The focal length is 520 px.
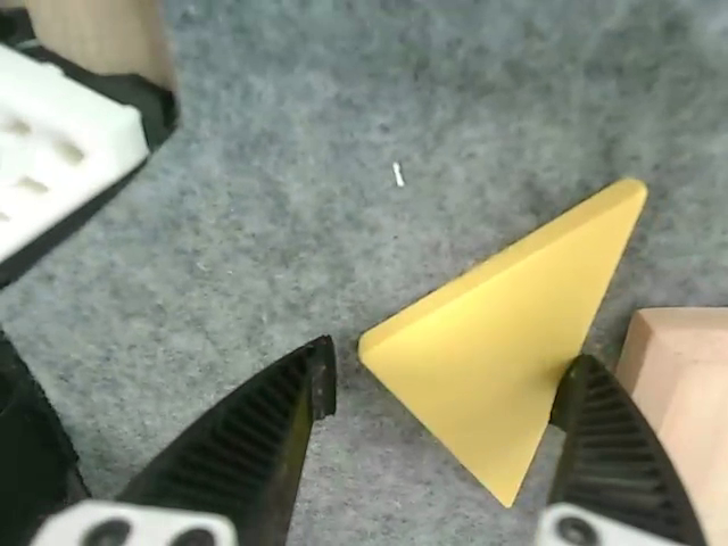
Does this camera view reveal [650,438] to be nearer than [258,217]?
Yes

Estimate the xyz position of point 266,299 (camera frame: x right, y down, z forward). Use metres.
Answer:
(-0.023, 0.008, 0.131)

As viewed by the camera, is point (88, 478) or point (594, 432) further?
point (88, 478)

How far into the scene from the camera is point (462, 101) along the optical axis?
10.6 centimetres

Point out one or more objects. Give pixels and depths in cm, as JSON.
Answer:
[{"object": "yellow triangle", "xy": [512, 330], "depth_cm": 12.9}, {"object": "grey carpet", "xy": [342, 171], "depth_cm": 11.4}]

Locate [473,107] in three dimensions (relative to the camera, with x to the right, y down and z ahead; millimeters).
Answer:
(24, -33, 106)

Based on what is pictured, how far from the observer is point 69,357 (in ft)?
0.462

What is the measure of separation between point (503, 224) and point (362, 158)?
3.6 centimetres

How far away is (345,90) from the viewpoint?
4.11 inches

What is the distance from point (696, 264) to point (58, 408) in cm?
17.5

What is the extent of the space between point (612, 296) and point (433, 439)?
0.217ft

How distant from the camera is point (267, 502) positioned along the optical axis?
84mm

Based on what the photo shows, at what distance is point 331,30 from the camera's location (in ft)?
0.323

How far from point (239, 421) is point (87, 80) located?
0.073m

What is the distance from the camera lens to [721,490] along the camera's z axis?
154 millimetres

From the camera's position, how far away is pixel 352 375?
0.144 meters

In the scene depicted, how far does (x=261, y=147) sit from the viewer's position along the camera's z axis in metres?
0.111

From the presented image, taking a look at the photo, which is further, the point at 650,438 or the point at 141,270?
the point at 141,270
